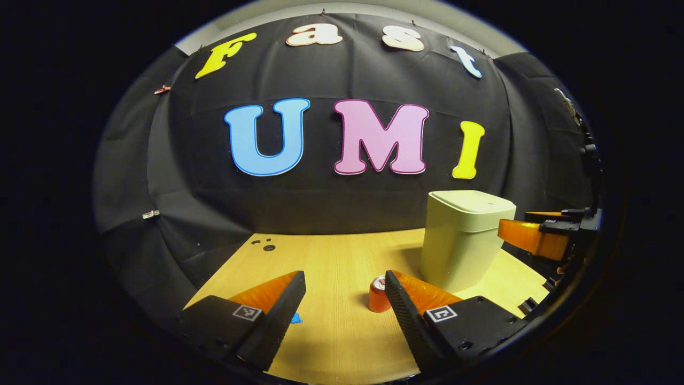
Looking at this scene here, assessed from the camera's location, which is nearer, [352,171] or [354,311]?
[354,311]

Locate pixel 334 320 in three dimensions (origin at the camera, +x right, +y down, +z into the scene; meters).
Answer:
(-0.017, 0.335, 0.313)

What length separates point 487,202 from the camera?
0.933ft

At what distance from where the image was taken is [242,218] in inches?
26.79

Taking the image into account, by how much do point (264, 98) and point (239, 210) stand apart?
1.769ft

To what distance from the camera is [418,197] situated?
0.636 m

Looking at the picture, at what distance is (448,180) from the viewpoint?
58.6 centimetres

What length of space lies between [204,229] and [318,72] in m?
0.895

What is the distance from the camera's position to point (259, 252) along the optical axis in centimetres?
60.9

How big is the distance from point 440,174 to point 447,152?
10.5cm

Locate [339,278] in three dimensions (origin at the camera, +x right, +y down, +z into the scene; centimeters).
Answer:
(-0.7, 28.5, 47.9)

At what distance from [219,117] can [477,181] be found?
1.112 meters

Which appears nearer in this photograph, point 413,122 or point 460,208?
point 460,208

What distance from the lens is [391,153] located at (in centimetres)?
59.0

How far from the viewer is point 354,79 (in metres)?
0.488

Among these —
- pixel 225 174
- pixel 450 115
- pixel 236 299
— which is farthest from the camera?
pixel 225 174

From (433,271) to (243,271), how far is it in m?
0.606

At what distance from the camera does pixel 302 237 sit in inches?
29.22

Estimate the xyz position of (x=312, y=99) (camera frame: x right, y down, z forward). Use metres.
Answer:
(-0.105, -0.401, 0.512)

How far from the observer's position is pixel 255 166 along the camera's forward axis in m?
0.576

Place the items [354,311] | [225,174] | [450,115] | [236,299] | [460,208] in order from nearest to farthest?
[236,299] < [460,208] < [354,311] < [450,115] < [225,174]

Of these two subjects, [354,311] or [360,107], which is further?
[360,107]

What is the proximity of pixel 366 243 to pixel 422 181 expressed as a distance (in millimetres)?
366
